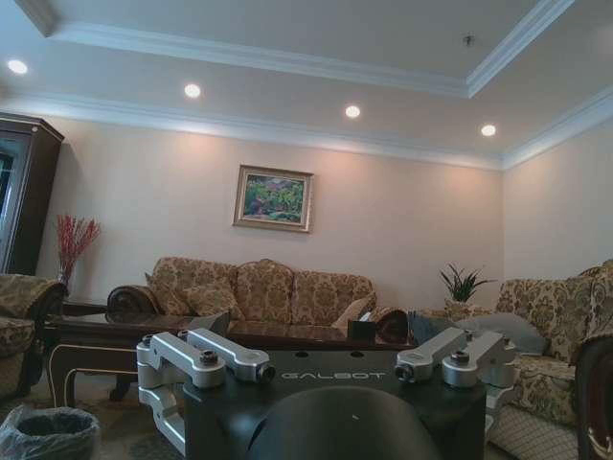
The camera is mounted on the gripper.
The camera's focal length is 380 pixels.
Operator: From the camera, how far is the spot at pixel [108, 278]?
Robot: Approximately 11.1 feet.
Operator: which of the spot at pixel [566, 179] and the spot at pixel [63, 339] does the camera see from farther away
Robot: The spot at pixel [566, 179].
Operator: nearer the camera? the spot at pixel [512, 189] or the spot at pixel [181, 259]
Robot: The spot at pixel [181, 259].
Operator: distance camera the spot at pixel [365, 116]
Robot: Approximately 11.6 feet.
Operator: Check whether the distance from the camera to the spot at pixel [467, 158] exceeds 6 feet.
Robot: Yep.
